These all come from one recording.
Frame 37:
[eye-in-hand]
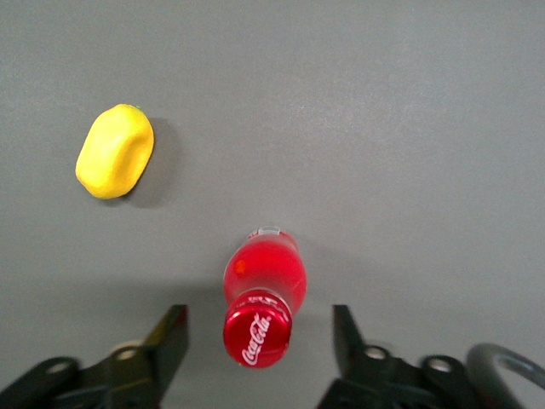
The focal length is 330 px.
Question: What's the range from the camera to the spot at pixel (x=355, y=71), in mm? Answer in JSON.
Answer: {"value_mm": 303}

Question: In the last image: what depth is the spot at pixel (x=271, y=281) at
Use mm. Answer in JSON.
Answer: {"value_mm": 142}

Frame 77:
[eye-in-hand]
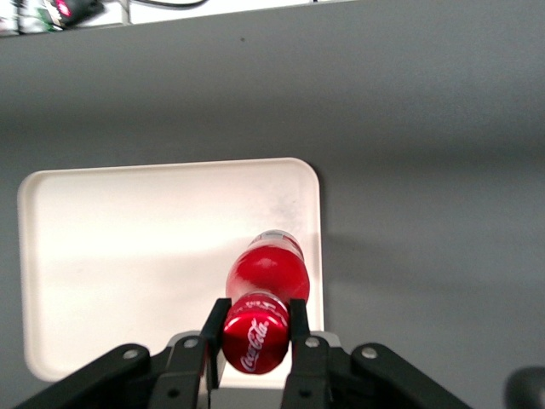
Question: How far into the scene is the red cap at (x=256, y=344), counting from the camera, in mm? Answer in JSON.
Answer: {"value_mm": 117}

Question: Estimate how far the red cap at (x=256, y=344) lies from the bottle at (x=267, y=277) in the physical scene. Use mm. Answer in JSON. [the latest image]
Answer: {"value_mm": 50}

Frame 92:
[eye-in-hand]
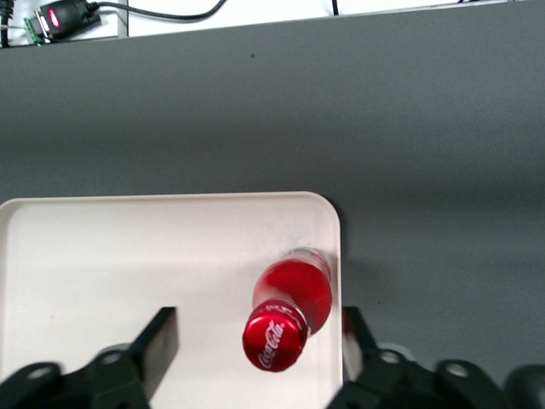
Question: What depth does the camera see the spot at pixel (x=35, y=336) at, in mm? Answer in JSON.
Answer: {"value_mm": 351}

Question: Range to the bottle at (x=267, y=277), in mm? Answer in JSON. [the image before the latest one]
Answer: {"value_mm": 166}

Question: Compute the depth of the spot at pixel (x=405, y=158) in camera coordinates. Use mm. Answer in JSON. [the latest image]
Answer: {"value_mm": 318}

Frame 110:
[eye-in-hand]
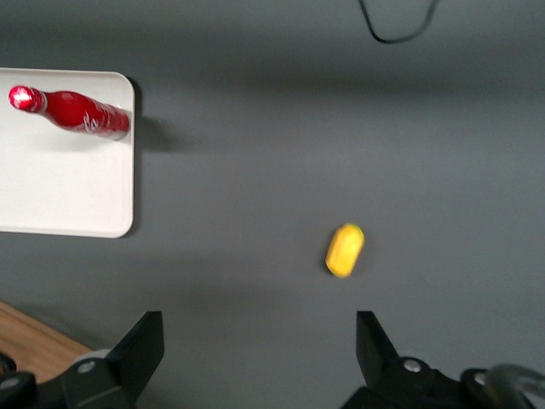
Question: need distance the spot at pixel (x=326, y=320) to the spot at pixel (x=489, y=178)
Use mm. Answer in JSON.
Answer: {"value_mm": 351}

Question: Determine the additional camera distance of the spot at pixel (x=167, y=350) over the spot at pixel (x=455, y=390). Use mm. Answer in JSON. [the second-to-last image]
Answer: {"value_mm": 44}

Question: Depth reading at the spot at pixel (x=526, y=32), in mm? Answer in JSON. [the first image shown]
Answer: {"value_mm": 306}

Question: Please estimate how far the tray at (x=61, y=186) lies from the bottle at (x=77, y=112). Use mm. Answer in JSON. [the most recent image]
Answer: {"value_mm": 191}

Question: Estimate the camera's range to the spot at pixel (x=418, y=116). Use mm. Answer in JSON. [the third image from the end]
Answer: {"value_mm": 369}

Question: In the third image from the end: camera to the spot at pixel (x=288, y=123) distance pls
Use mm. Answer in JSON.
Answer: {"value_mm": 385}

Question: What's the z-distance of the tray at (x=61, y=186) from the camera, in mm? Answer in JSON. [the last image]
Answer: {"value_mm": 544}

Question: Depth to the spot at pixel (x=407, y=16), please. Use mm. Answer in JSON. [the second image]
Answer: {"value_mm": 369}

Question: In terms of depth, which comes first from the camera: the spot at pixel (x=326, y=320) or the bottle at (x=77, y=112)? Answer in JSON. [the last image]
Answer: {"value": "bottle at (x=77, y=112)"}

